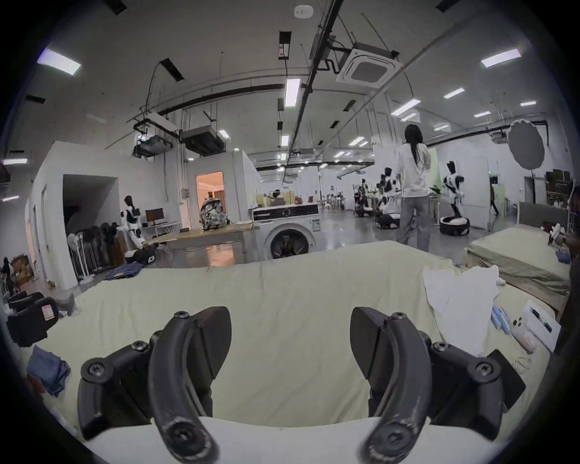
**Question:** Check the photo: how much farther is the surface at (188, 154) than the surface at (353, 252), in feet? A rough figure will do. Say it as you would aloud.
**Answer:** sixteen feet

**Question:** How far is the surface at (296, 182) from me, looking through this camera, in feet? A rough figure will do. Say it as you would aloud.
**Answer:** twenty-five feet

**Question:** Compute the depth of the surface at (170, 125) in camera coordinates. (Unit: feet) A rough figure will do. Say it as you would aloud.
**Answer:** eleven feet

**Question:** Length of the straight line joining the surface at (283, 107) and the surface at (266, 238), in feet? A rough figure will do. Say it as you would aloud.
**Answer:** twenty-four feet

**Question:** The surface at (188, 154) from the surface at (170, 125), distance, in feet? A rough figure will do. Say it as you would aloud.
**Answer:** eight feet

